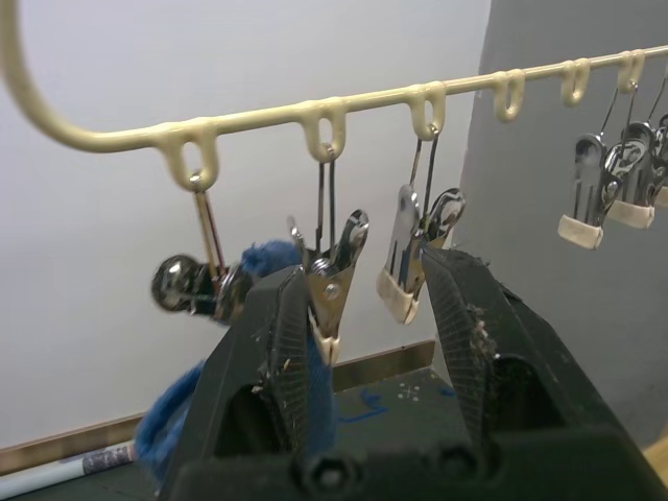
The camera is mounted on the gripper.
Compute the depth of pixel (547,389) in camera coordinates. Around 0.063 meters.
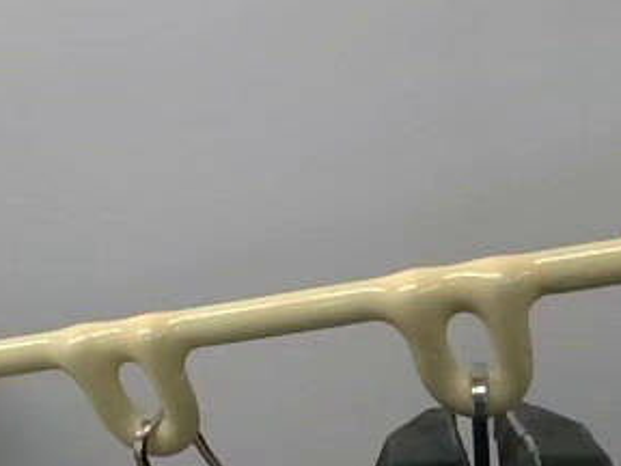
Compute the depth of pixel (438,303) in camera coordinates. Around 0.096 meters.
